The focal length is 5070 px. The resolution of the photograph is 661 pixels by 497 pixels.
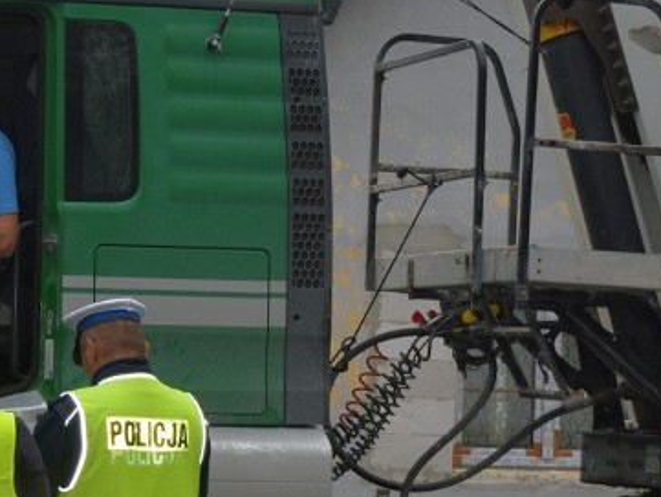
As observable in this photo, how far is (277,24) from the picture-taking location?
16489 mm

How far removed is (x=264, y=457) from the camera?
16.3 meters

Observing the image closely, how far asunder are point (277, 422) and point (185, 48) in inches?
49.6

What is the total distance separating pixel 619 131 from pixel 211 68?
3204mm

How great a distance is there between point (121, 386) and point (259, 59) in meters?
1.89

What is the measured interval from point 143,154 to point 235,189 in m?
0.34

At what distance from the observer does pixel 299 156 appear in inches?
648

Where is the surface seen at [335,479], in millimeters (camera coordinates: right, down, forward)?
(18, 774, 17003)

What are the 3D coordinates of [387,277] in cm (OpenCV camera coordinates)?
(22, 11, 1946)

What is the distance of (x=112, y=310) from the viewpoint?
1515 centimetres

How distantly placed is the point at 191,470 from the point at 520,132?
413 cm

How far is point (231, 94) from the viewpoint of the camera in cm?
1641

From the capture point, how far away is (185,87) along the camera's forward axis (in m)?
16.3

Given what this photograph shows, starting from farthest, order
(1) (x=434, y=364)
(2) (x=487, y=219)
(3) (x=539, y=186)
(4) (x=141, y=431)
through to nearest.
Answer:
(1) (x=434, y=364) > (2) (x=487, y=219) > (3) (x=539, y=186) > (4) (x=141, y=431)

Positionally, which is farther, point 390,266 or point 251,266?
point 390,266

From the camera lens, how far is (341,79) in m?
30.8

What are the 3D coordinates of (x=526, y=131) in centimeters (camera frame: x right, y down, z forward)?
(69, -41, 1775)

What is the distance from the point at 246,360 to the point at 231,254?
36 cm

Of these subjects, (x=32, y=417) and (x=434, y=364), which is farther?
(x=434, y=364)

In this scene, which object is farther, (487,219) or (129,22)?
(487,219)

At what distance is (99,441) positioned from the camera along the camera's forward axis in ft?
48.6

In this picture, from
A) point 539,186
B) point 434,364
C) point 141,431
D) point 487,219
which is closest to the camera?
point 141,431

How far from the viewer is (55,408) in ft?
48.9
